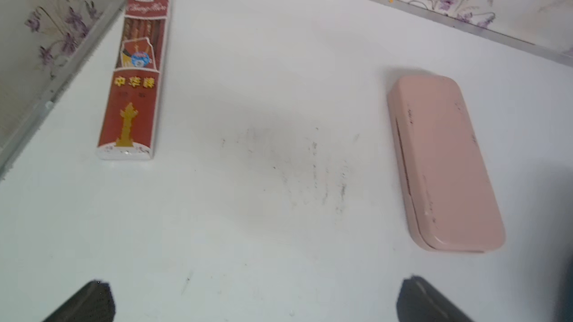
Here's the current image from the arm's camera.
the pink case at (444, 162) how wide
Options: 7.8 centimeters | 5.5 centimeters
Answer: 7.8 centimeters
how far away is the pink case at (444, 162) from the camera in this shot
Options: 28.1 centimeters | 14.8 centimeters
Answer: 28.1 centimeters
